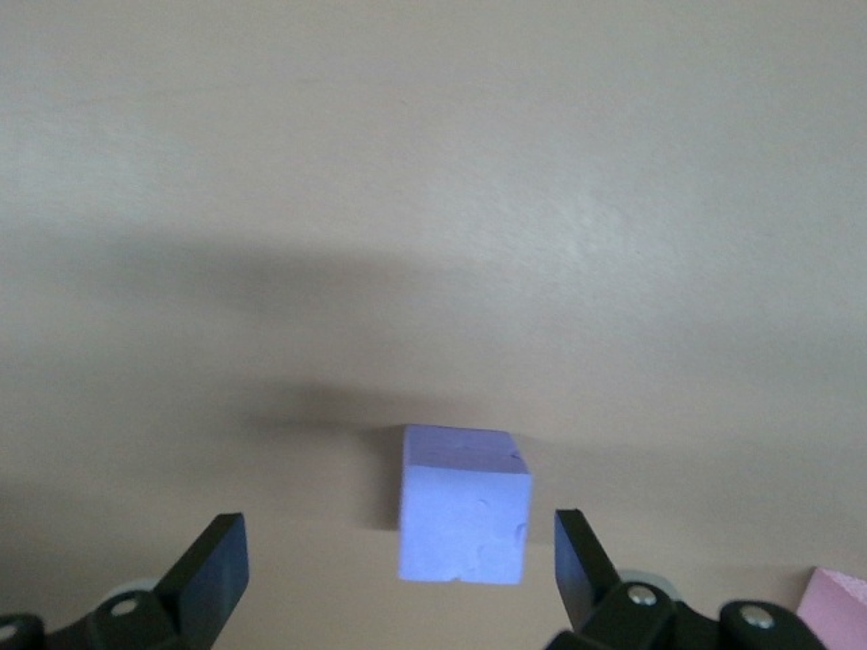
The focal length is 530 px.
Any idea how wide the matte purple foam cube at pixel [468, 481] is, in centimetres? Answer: 6.0 centimetres.
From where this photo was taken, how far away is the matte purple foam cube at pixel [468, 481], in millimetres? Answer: 246 millimetres.
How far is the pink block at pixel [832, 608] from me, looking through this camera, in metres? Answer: 0.296 metres.
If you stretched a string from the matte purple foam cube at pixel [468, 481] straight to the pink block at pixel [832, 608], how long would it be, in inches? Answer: 9.2 inches.
